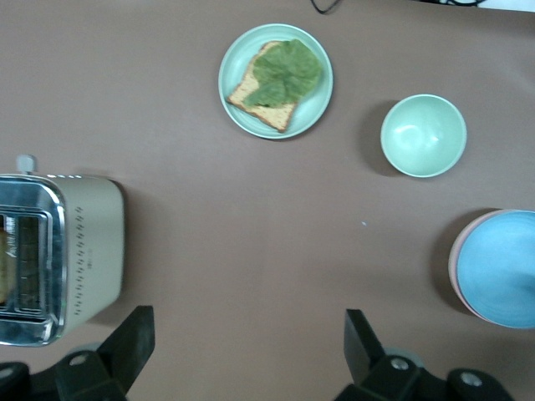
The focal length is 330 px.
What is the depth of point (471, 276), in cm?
57.0
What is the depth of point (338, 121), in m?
0.587
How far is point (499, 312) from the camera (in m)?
0.561
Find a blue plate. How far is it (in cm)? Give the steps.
Pixel: (311, 108)
Edge pixels: (235, 121), (316, 40)
Apparent span = √((316 − 235)² + (121 − 40)²) = 115 px
Real span ≈ 19.8 cm
Depth = focal length × real span ÷ apparent span = 330 × 19.8 ÷ 115 = 56.8 cm
